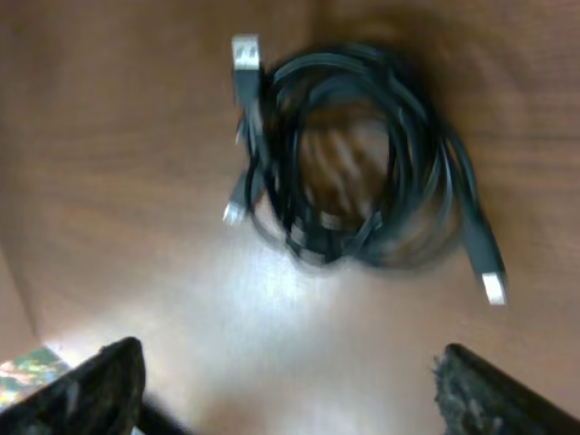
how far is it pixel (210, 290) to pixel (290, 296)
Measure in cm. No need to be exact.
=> Roughly 9 cm in a straight line.
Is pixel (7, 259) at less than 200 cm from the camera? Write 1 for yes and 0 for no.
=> 1
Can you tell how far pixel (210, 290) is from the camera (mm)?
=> The camera is 313 mm from pixel (210, 290).
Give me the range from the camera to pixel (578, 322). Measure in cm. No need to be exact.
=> Close to 15 cm.
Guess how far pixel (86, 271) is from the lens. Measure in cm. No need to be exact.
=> Somewhere near 49 cm.
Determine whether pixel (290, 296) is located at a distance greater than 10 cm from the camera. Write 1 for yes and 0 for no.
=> 1
